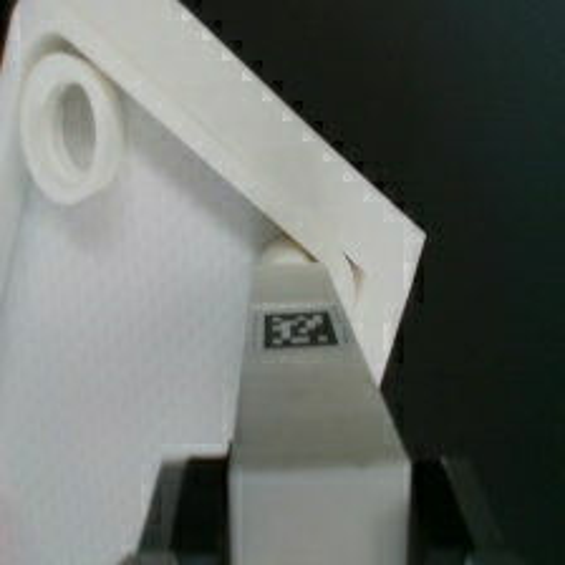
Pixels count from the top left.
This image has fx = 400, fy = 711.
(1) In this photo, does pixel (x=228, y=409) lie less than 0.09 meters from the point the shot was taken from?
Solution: No
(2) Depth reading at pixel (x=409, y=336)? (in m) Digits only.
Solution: 0.213
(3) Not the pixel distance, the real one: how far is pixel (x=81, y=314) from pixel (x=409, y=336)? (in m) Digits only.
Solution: 0.168
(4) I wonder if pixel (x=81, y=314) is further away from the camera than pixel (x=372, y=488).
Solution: Yes
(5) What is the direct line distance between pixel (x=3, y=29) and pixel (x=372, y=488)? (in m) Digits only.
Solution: 0.199
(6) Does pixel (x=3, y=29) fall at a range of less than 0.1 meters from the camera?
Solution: No
